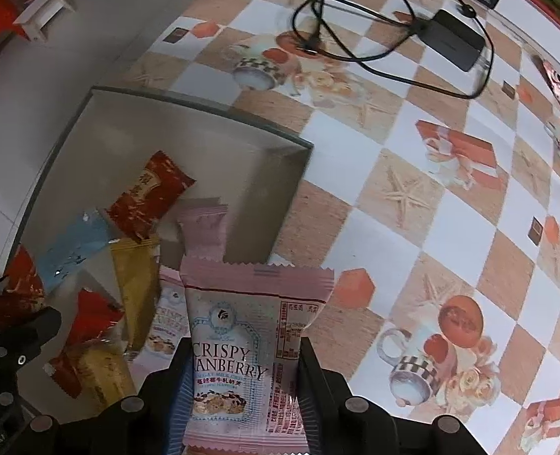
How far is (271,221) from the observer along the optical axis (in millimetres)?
234

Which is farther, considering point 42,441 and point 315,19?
point 315,19

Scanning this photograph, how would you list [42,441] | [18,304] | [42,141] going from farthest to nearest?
[42,141] → [18,304] → [42,441]

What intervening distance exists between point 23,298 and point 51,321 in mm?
21

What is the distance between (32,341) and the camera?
0.340ft

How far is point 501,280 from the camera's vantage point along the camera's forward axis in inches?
9.04

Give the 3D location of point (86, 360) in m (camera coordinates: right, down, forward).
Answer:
(-0.139, 0.094, 0.178)

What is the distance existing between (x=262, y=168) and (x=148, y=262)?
0.114 m

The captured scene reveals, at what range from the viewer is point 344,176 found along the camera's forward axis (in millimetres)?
246

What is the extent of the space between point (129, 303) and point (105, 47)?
1256 mm

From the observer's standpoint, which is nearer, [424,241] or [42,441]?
[42,441]

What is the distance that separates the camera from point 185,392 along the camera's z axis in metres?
0.086

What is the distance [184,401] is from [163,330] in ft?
0.369

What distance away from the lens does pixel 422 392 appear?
0.209m

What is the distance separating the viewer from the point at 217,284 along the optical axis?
0.107 meters

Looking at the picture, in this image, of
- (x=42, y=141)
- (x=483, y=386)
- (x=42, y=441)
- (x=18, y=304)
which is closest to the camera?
(x=42, y=441)

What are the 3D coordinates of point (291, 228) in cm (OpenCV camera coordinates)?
(0.9, 0.0, 23.7)

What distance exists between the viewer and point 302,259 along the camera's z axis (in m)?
0.232

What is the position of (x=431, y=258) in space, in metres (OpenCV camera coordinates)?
(0.125, 0.022, 0.233)

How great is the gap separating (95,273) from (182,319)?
9.8cm

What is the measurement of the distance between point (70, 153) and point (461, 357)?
0.390m

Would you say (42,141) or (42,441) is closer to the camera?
(42,441)

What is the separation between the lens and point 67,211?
0.232 m
